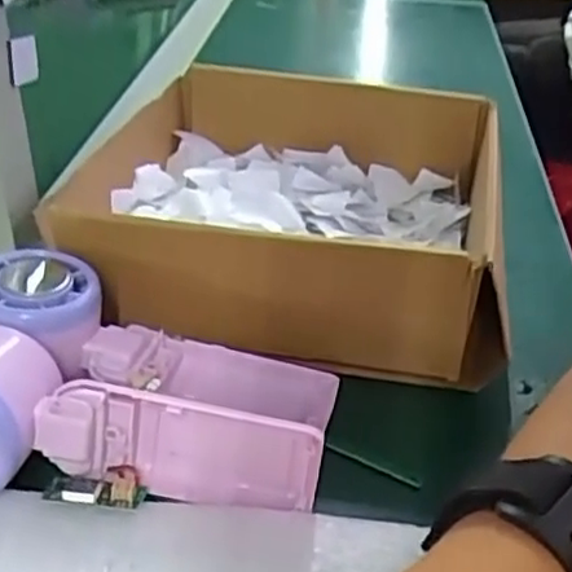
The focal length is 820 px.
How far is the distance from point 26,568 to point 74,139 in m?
1.11

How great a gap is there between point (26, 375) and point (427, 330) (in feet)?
0.58

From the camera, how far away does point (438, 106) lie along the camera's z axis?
1.714 feet

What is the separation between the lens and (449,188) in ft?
1.71

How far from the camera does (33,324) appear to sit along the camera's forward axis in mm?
342

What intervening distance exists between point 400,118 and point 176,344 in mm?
240

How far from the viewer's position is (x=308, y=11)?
101.7cm

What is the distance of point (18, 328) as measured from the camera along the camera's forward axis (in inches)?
13.41

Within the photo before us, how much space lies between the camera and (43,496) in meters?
0.32

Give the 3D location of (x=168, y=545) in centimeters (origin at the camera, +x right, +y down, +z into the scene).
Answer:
(-4.3, 9.6, 30.0)

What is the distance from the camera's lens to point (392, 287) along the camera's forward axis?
36.7 centimetres

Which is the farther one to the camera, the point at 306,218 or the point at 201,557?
the point at 306,218

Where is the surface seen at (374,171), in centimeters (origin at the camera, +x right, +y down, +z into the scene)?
(5.7, -7.3, 53.2)

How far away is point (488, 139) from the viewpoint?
0.51 meters

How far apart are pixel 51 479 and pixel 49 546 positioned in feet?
0.10

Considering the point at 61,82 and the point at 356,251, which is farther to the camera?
the point at 61,82

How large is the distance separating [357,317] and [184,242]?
0.09 metres

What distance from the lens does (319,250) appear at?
361mm

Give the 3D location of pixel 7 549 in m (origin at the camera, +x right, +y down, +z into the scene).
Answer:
(-0.102, 0.097, 0.298)

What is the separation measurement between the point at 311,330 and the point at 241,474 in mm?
88

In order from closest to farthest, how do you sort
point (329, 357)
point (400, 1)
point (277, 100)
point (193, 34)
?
1. point (329, 357)
2. point (277, 100)
3. point (400, 1)
4. point (193, 34)

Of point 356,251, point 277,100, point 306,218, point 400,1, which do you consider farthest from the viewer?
point 400,1
